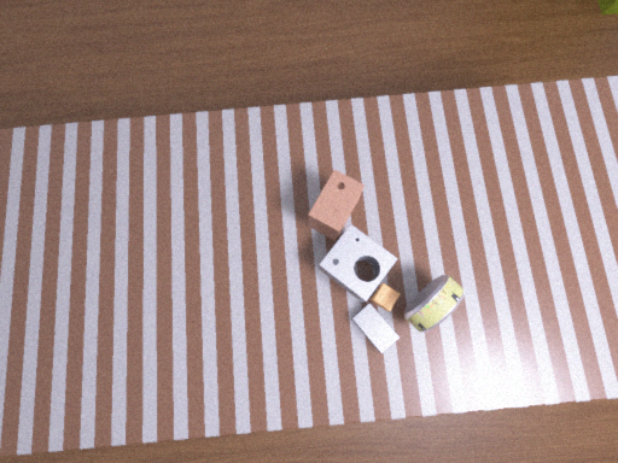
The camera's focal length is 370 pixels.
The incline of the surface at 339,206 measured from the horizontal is 2 degrees.
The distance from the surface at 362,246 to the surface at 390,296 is 83 mm.
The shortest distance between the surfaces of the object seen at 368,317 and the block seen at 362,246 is 7 mm.
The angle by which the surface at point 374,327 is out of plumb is 90 degrees.
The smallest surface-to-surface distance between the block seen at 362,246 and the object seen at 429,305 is 54 mm.
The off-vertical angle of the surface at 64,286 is 90 degrees.
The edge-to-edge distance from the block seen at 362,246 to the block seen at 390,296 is 6 mm.
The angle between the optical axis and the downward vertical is 12 degrees.
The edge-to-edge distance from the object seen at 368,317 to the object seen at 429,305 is 26 mm.
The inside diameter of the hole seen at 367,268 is 38 mm.
